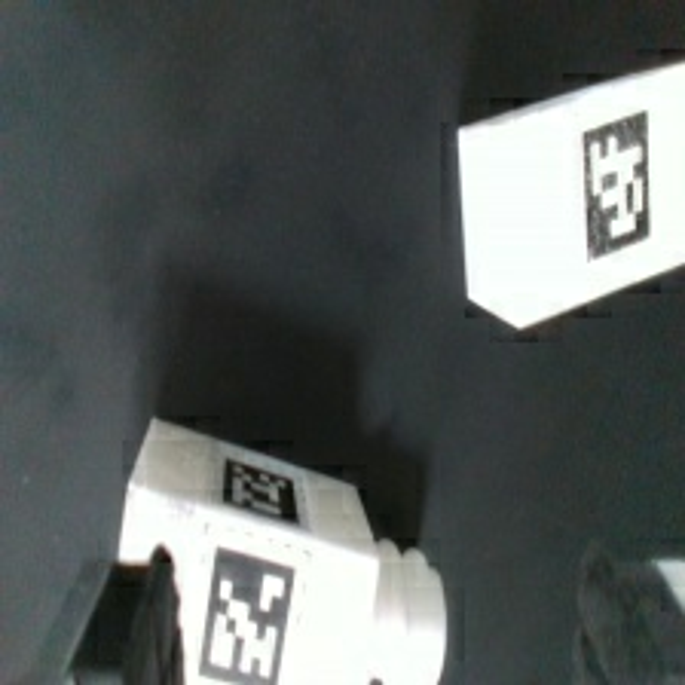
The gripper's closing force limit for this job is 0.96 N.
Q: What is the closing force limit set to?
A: 0.96 N
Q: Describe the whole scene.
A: Two white objects with black-and-white square markers lie on a dark, plain surface. One is at the upper right and the other, which has a ridged round end, is at the lower left. Dark, blurry gripper fingers show at the bottom edge.
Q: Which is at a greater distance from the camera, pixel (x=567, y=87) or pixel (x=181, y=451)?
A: It's pixel (x=567, y=87).
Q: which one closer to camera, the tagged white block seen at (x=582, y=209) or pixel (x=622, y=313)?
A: The tagged white block seen at (x=582, y=209) is in front.
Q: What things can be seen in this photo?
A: Two white tagged objects, dark gripper fingers, a dark surface
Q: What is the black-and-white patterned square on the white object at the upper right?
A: It is a printed marker tag, like those a camera can read.
